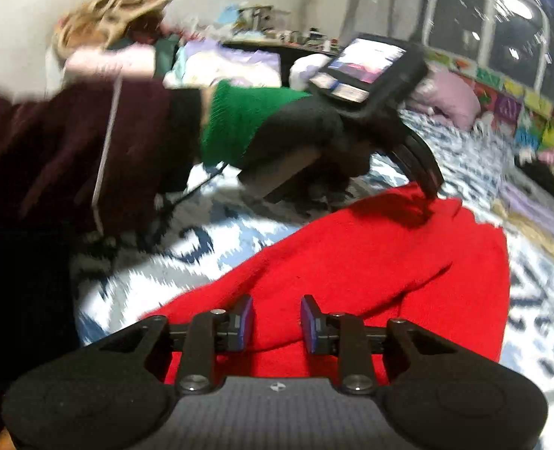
What is the distance between the camera and the red garment @ (373, 252)? (in m)
0.215
Which is farther out, the point at (248, 176) or the point at (297, 34)?
point at (297, 34)
Checking: how far is the point at (368, 230) from my camera right now? (in m)
0.238
how far away is the point at (319, 247) from the camera in this shot
(in m)
0.216
The point at (422, 214) vs the point at (193, 149), which is nearer the lens?
point at (193, 149)
